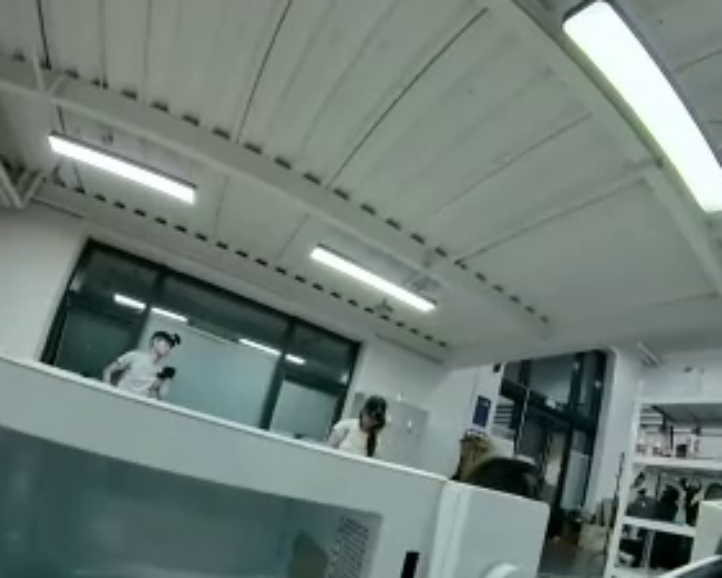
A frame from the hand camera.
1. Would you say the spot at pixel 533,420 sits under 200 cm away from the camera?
no
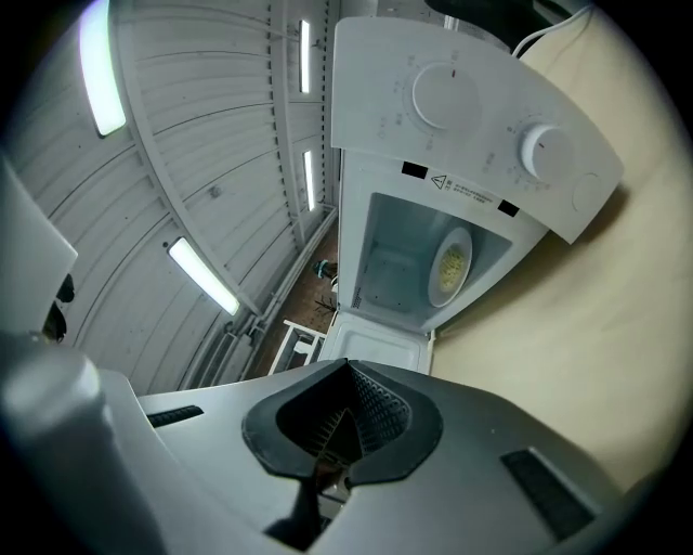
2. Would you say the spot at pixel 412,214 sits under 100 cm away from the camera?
yes
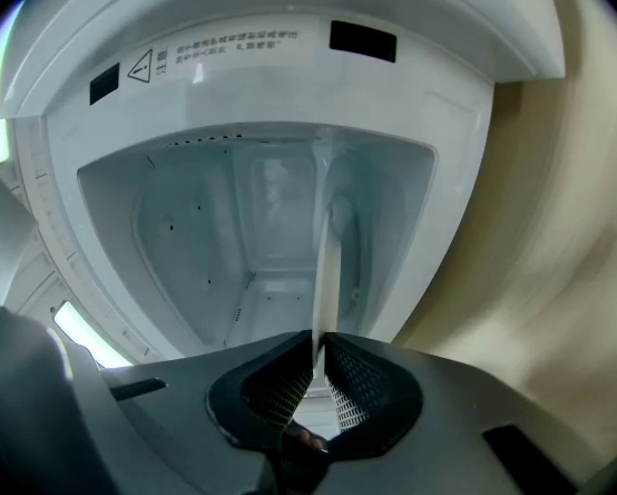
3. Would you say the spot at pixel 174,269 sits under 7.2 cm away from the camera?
no
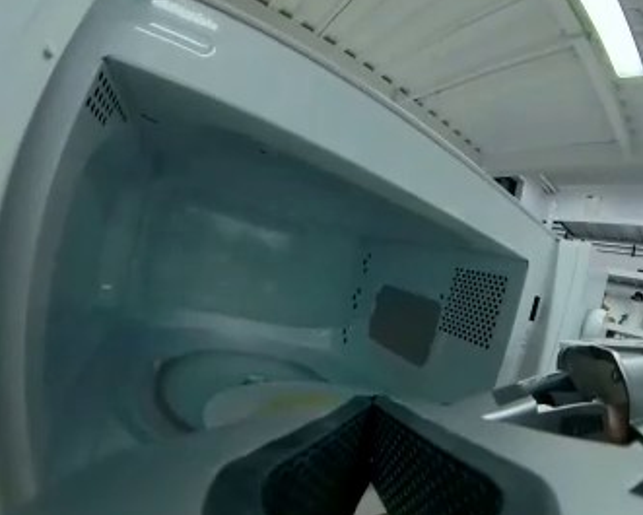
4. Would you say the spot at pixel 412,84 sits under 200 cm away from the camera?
no
